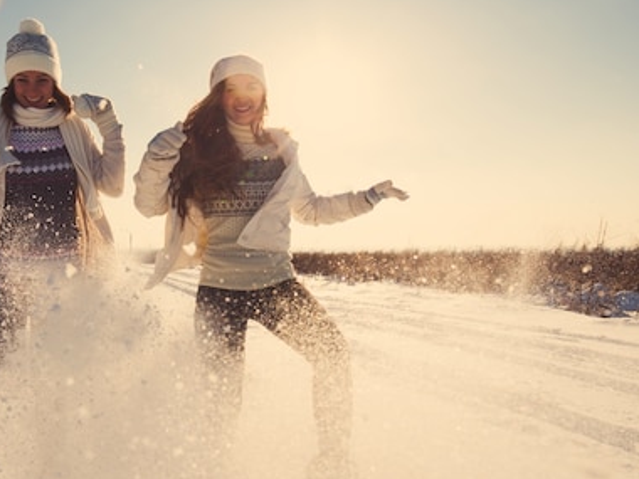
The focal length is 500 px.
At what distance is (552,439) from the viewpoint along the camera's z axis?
10.2 feet

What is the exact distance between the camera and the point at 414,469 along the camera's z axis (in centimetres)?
247

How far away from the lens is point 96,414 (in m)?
2.42

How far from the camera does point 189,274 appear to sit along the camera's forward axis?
2342 centimetres

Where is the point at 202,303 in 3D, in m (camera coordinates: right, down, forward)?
(-0.56, 0.31, 2.30)

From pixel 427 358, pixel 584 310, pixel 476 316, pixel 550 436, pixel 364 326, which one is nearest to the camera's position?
pixel 550 436

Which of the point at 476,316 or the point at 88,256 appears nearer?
the point at 88,256

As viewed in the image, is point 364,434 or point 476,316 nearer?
point 364,434

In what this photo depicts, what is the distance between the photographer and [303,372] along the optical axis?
4549mm

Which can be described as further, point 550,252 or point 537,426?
point 550,252

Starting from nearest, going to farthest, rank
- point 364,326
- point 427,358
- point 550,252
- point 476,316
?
point 427,358
point 364,326
point 476,316
point 550,252

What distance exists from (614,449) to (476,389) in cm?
123

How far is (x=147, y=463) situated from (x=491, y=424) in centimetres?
221

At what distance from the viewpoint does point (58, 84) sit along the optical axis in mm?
2439

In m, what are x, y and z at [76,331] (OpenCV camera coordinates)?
(-1.24, 0.47, 2.35)

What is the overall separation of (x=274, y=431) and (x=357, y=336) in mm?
3839

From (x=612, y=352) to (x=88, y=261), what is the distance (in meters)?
6.10

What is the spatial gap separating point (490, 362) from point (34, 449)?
14.5 feet

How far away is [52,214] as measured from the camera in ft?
7.45

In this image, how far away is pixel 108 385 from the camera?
252 cm

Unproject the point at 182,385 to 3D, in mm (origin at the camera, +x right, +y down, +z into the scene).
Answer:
(-776, 828, 2669)

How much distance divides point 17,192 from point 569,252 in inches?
744

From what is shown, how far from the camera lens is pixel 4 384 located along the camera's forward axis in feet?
7.07
